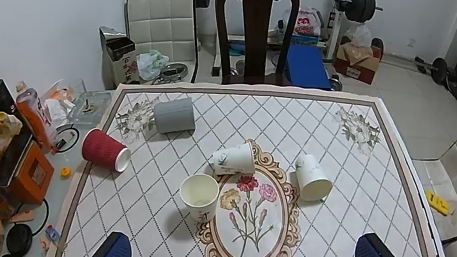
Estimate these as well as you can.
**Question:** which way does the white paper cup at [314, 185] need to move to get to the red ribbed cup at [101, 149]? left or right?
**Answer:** left

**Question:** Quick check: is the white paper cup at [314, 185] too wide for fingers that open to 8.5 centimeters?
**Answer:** no

